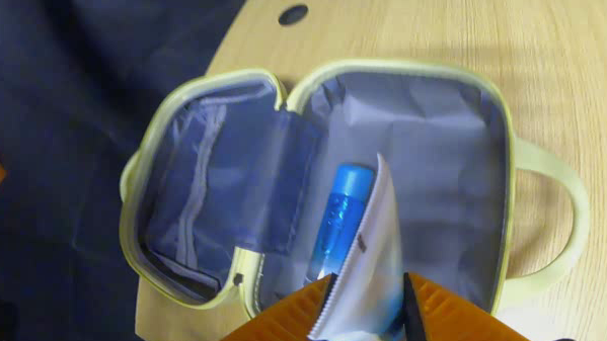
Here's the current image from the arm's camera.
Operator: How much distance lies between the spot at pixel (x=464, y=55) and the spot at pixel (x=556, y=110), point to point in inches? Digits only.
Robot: 5.5
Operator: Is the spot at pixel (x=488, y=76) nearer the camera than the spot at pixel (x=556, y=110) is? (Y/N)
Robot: N
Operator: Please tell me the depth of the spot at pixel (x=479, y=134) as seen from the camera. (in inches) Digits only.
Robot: 11.0
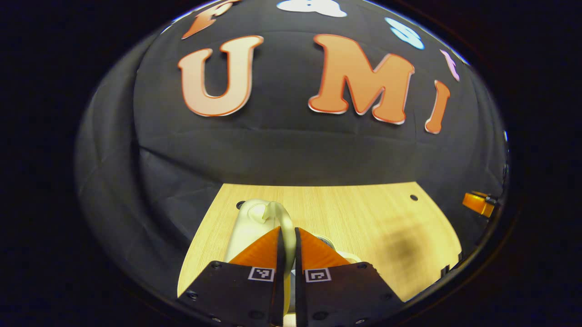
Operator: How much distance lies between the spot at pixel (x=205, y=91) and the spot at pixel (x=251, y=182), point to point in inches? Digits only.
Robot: 18.0
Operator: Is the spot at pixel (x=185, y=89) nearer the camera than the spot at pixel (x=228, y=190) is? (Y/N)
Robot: Y
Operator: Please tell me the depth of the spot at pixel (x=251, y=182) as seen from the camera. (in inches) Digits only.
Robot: 24.4
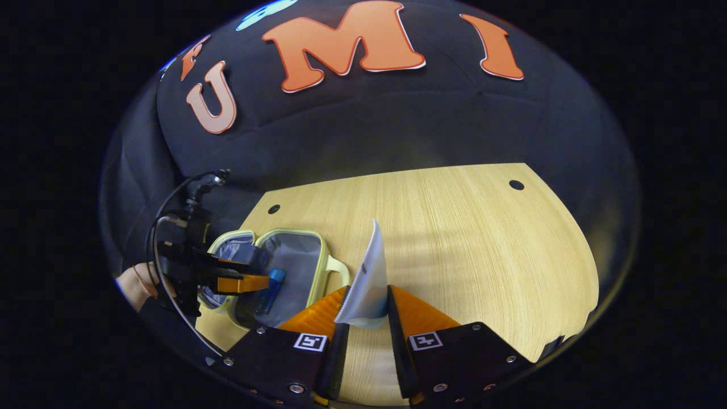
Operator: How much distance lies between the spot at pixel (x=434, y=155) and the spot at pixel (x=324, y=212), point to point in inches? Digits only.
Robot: 16.4
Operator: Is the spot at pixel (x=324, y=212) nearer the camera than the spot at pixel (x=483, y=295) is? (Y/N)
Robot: N
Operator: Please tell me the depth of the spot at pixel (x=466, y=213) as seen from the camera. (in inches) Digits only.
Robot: 17.2
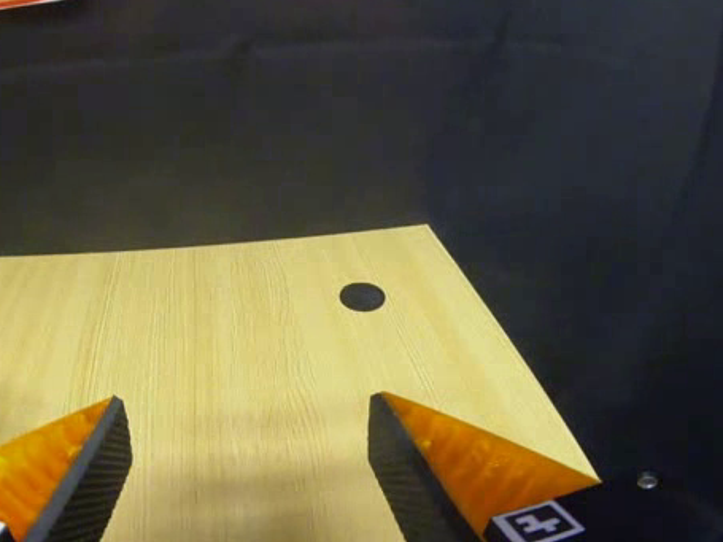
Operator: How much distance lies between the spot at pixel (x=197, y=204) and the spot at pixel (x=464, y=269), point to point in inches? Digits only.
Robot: 18.4
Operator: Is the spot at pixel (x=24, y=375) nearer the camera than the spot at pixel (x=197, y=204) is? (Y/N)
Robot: Y
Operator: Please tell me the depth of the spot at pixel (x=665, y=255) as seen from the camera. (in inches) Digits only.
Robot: 26.0
